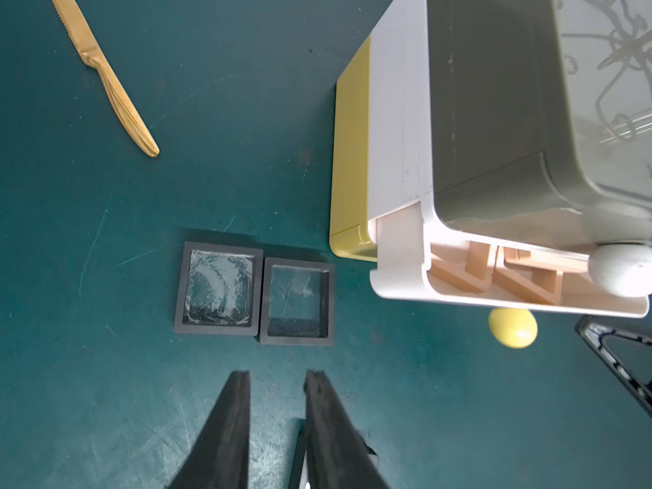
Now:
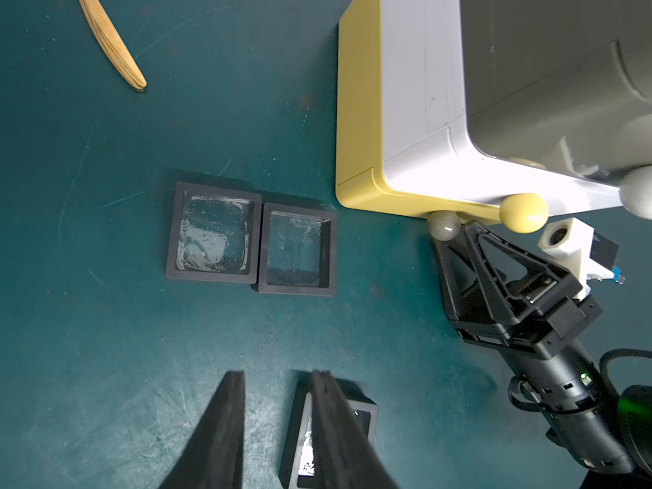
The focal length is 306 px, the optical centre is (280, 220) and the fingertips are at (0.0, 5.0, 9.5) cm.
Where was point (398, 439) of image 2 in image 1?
out of view
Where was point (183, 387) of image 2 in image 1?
[189, 435]
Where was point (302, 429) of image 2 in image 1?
[302, 479]
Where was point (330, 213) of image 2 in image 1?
[328, 264]
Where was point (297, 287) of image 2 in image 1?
[297, 337]
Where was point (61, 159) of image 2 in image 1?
[84, 223]
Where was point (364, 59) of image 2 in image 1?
[356, 121]
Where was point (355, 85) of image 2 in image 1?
[347, 143]
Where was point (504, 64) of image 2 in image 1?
[460, 151]
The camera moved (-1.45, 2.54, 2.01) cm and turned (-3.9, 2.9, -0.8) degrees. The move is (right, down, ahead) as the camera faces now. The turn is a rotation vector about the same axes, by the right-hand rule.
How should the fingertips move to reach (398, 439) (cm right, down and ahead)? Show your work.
In image 1: out of view, so can't triangulate
Estimated depth ≈ 27.6 cm
Right of the camera ≈ 10.7 cm
Down from the camera ≈ 18.6 cm
From the fingertips = (right, down, depth) - fingertips = (10.7, 18.6, 27.6) - (0.0, 5.0, 9.5) = (10.7, 13.6, 18.1) cm
Between the fingers? no
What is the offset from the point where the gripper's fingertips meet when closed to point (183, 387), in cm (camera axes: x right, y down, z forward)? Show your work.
In image 1: (189, 435)
Lens distortion: small, but non-square pixels can throw off triangulation
Estimated depth ≈ 22.7 cm
Right of the camera ≈ -7.3 cm
Down from the camera ≈ 11.6 cm
From the fingertips = (right, down, depth) - fingertips = (-7.3, 11.6, 22.7) - (0.0, 5.0, 9.5) = (-7.3, 6.6, 13.2) cm
Between the fingers? no
